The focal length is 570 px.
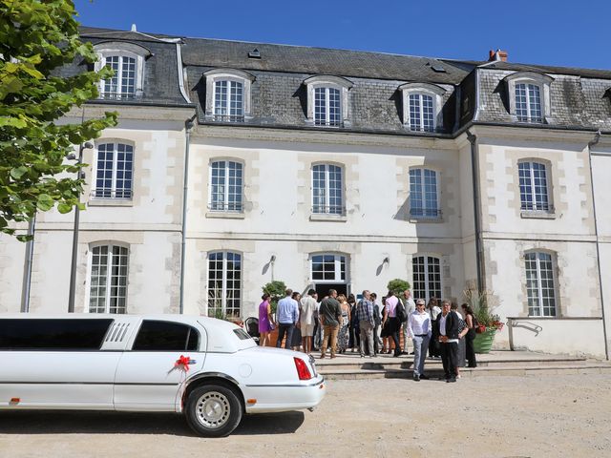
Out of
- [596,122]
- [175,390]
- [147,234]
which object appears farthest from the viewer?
[596,122]

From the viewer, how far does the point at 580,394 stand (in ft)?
30.9

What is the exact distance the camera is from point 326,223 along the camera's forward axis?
1667cm

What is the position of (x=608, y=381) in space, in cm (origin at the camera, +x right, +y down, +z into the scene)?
(582, 292, 1102)

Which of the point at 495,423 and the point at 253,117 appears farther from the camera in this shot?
the point at 253,117

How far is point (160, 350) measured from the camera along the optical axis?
644 centimetres

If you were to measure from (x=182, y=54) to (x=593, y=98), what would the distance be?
43.0 ft

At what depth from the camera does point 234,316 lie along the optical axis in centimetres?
1573

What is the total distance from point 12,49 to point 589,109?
16948 millimetres

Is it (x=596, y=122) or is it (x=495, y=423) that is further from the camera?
(x=596, y=122)

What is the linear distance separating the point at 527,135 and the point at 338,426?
12.9m

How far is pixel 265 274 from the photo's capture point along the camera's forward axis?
16078 mm

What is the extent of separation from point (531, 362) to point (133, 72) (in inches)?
486

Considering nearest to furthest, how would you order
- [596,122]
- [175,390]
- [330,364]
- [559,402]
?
[175,390]
[559,402]
[330,364]
[596,122]

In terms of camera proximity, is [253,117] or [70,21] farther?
[253,117]

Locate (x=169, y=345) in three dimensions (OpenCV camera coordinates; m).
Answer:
(-1.54, 1.32, 6.48)

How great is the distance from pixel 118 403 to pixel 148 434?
470 mm

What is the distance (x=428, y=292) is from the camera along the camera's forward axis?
1697 centimetres

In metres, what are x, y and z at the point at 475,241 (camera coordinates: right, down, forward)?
(4.87, 0.37, 16.39)

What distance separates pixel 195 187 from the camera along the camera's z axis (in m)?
16.1

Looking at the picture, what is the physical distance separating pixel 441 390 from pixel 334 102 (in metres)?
10.2

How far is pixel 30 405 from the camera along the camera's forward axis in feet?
20.4

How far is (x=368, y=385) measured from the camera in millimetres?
10055
